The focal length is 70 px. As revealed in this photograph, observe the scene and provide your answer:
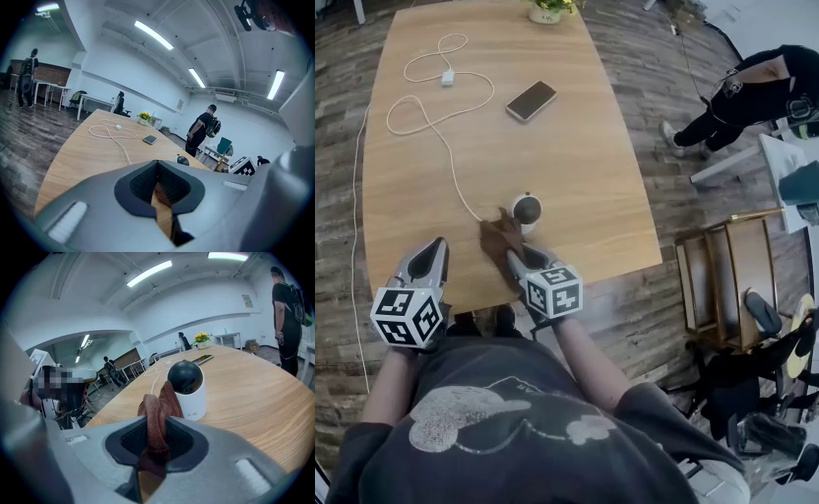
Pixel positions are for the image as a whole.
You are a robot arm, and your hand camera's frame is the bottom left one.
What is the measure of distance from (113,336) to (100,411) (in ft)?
15.221

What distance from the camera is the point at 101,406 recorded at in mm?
2137

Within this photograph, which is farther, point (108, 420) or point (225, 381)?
point (108, 420)

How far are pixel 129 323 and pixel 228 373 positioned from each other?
3709mm

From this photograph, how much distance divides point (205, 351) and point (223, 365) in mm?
402

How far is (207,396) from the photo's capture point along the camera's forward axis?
17.0cm

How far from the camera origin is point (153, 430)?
0.252ft

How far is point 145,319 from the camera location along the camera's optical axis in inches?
103.15

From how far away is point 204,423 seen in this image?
115 millimetres

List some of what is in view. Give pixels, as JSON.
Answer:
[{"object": "cloth", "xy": [155, 415]}]

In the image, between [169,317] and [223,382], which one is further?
[169,317]

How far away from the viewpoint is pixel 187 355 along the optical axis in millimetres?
672

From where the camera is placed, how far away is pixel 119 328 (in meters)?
2.201

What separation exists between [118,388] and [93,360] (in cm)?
436.7

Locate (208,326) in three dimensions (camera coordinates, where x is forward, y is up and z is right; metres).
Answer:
(2.129, 1.957, 1.837)

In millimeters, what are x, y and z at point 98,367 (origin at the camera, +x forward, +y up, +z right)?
(5188, 933, -5045)

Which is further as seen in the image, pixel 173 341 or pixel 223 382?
pixel 173 341

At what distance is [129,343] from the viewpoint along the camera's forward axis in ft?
11.224
